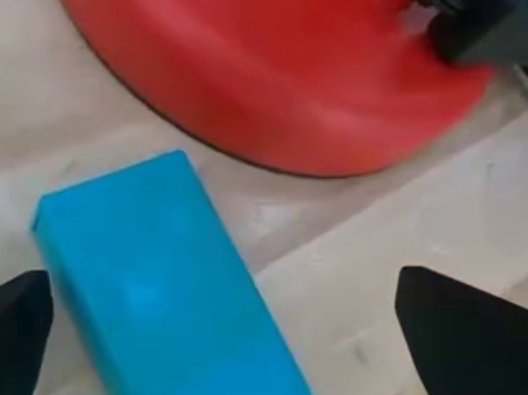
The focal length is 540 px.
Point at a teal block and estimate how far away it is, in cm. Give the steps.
Location: (206, 384)
Endpoints: (93, 361), (253, 285)
Apparent size = √((253 − 93)² + (361 − 285)²) = 177 px
Real size ≈ 3.6 cm
Depth = focal length × real size ÷ apparent size = 540 × 3.6 ÷ 177 = 11.0 cm
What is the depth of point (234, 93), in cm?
12.6
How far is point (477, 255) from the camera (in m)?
0.164
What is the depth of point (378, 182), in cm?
15.9
